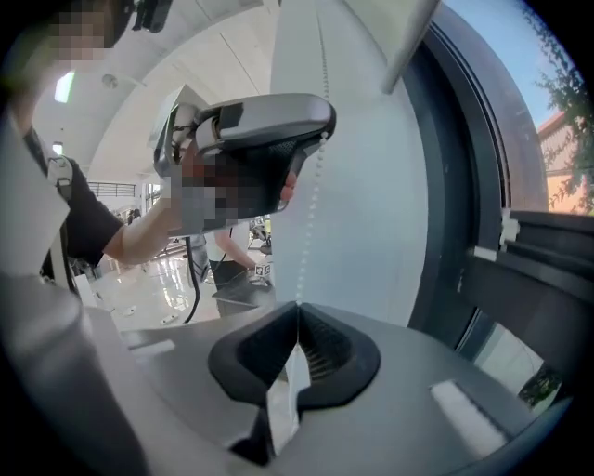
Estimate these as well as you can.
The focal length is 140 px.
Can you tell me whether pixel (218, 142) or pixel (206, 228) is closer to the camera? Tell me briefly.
The closer one is pixel (218, 142).

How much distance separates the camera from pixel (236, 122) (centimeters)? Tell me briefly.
Depth: 9.5 cm.

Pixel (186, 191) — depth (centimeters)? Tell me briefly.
11.1 cm, roughly.

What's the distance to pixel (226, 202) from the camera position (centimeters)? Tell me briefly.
Approximately 12.7 cm.

